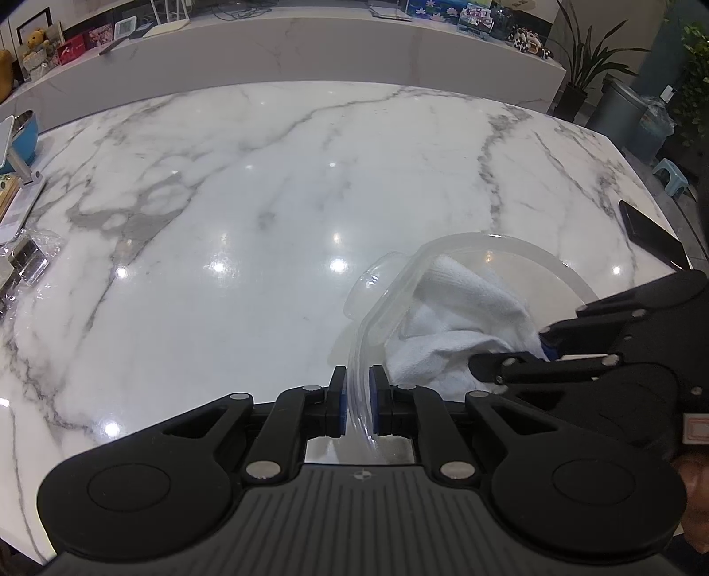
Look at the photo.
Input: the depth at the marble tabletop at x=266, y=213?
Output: 265 mm
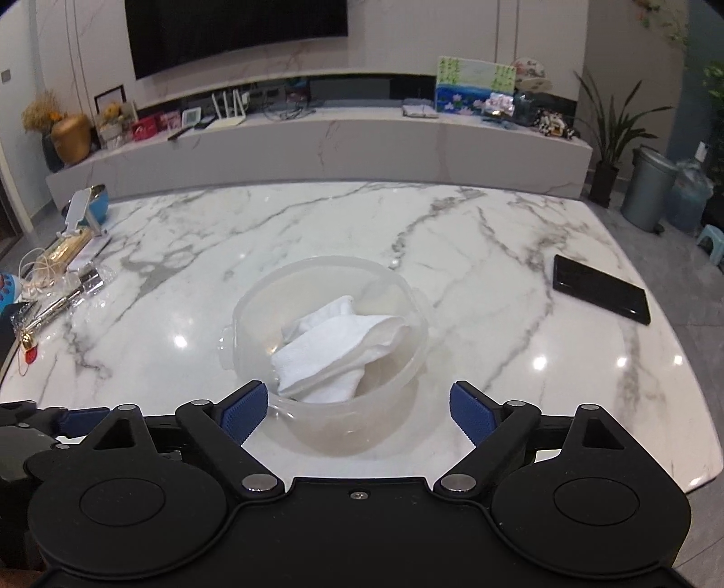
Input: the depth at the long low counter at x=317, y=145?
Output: 1452 mm
